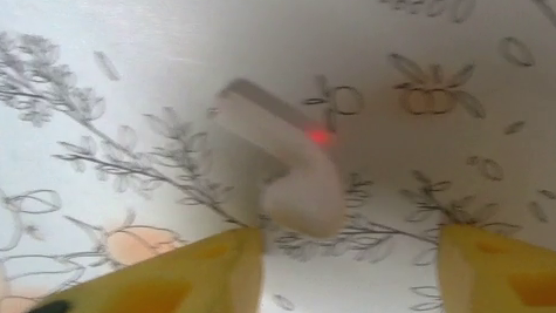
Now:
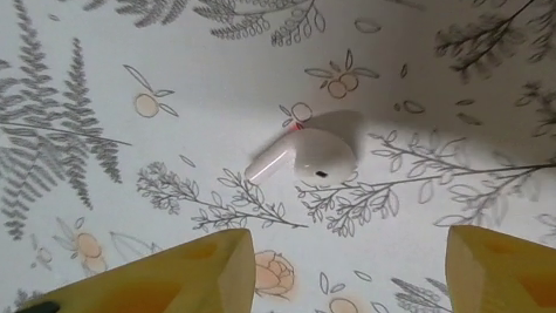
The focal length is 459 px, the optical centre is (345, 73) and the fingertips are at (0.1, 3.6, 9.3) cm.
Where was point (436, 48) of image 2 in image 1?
out of view
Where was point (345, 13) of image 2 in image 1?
[505, 20]
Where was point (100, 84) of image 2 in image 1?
out of view
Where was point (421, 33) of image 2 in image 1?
out of view
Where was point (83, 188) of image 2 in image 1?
out of view
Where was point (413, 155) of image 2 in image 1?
[445, 215]
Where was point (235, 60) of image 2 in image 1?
out of view
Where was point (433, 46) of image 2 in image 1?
out of view
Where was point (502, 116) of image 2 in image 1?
out of view
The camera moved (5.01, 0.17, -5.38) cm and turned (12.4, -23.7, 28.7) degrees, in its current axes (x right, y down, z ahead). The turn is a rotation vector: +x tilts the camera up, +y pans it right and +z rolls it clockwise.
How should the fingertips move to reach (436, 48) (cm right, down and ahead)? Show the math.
In image 1: out of view, so can't triangulate
Estimated depth: about 11.1 cm
Right of the camera = (x - centre x) * depth / focal length = (436 - 345) * 11.1 / 459 = 2.2 cm
Down from the camera = (y - centre y) * depth / focal length = (48 - 73) * 11.1 / 459 = -0.6 cm
From the fingertips = (right, down, depth) - fingertips = (2.2, -0.6, 11.1) - (0.1, 3.6, 9.3) = (2.1, -4.2, 1.8) cm
Would the fingertips close on that exact spot? no
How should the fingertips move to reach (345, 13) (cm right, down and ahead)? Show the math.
In image 1: (505, 20)
Lens distortion: small
Without the rotation = (505, 20) rotated by (-12.4, 23.7, -28.7) degrees = (719, -26)
Shift in x = 719 - 345 = 374 px
Pixels from centre = 719 - 345 = 374 px
Depth = (focal length * move right - pixels from centre * move ahead) / shift = (459 * 5.01 - 374 * (-5.38)) / 374 = (2299.59 - (-2012.12)) / 374 = 4311.71 / 374 = 11.5 cm
Right of the camera = (x - centre x) * depth / focal length = (345 - 345) * 11.5 / 459 = 0.0 cm
Down from the camera = (y - centre y) * depth / focal length = (13 - 73) * 11.5 / 459 = -1.5 cm
From the fingertips = (right, down, depth) - fingertips = (0.0, -1.5, 11.5) - (0.1, 3.6, 9.3) = (-0.1, -5.1, 2.2) cm
Would the fingertips close on that exact spot? no
